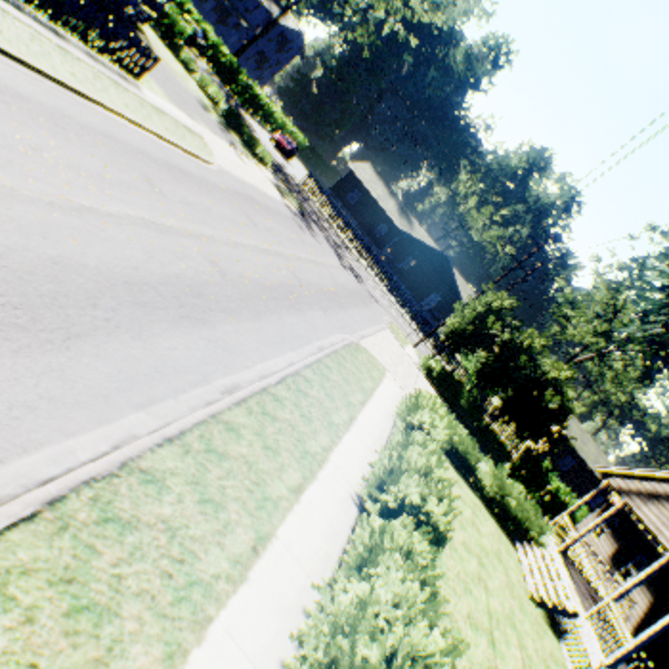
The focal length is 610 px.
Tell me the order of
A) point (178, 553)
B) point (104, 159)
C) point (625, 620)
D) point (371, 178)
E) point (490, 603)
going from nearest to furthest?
point (178, 553), point (104, 159), point (490, 603), point (625, 620), point (371, 178)

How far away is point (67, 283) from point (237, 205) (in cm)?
1511

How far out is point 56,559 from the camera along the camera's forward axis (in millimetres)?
5573

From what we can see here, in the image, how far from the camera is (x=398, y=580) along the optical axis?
9.22 m

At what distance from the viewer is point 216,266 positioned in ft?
51.8

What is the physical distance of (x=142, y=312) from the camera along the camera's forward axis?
10.5 m

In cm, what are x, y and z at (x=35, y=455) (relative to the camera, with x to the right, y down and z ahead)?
(-289, 117, 636)

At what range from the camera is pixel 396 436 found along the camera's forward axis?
1823cm

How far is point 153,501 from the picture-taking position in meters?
7.17

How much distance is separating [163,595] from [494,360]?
107ft

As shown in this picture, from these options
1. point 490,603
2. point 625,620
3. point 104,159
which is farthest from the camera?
point 625,620

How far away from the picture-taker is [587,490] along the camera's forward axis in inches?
2559

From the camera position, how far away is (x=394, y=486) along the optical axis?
42.1 feet

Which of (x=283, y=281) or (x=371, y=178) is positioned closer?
(x=283, y=281)

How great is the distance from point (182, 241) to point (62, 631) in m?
10.8

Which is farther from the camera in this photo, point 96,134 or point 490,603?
point 490,603

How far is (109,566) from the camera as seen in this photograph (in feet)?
19.7

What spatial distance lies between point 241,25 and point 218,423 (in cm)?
7103

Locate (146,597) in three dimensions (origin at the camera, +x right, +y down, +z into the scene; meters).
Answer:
(-1.75, 2.48, 6.11)

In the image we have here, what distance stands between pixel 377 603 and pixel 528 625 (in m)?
11.8

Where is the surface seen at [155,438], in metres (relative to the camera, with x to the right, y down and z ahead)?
(-2.21, 1.30, 8.06)

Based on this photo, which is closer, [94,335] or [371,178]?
[94,335]

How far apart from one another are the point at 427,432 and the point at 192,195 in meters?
10.3
